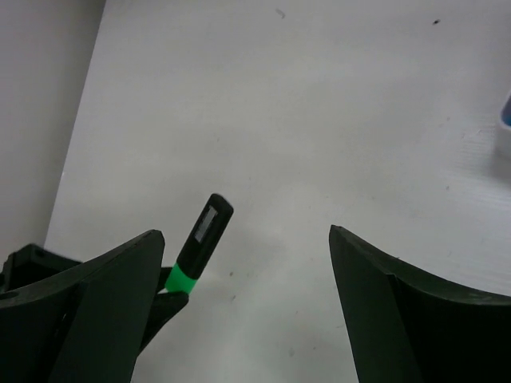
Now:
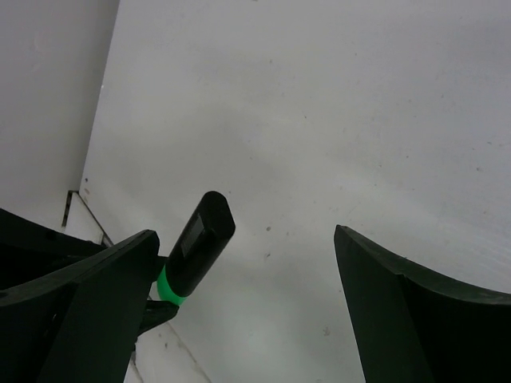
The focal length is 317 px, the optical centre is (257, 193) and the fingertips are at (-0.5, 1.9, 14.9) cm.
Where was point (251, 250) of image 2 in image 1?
[219, 296]
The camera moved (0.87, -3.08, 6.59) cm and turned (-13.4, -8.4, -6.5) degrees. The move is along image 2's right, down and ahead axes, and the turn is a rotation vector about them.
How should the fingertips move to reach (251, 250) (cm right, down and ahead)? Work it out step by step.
Match in image 1: (219, 296)
Lens distortion: small
Without the rotation = (219, 296) rotated by (13.4, 8.4, 6.5) degrees = (260, 216)
Shift in y = 216 − 250 = -34 px
Pixels from centre = 216 − 193 = 23 px
Depth = (focal length × move down − pixels from centre × move ahead) / shift = (317 × (-3.08) − 23 × 6.59) / (-34) = (-976.36 − 151.57) / (-34) = -1127.93 / (-34) = 33.2 cm
Right of the camera = (x − centre x) × depth / focal length = (251 − 257) × 33.2 / 317 = -0.6 cm
Down from the camera = (y − centre y) × depth / focal length = (250 − 193) × 33.2 / 317 = 6.0 cm
From the fingertips = (right, down, depth) − fingertips = (-0.6, 6.0, 33.2) − (-0.5, 1.9, 14.9) = (-0.1, 4.1, 18.3) cm
Would the fingertips close on that exact spot? no
